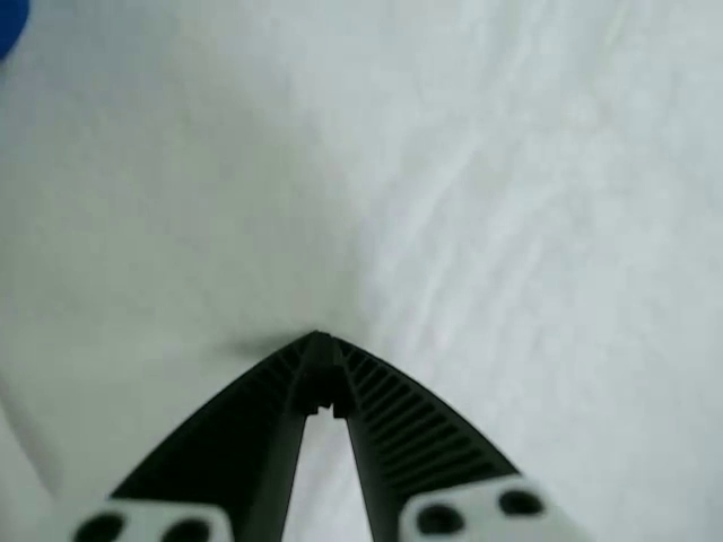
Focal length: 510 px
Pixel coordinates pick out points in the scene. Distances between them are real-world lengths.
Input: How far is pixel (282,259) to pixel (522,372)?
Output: approx 0.065 m
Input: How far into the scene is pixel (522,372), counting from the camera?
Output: Maybe 0.126 m.
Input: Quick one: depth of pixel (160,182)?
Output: The camera is 0.117 m from pixel (160,182).
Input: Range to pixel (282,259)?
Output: The camera is 0.121 m from pixel (282,259).
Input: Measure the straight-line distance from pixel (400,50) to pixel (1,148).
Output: Roughly 0.092 m in a straight line.
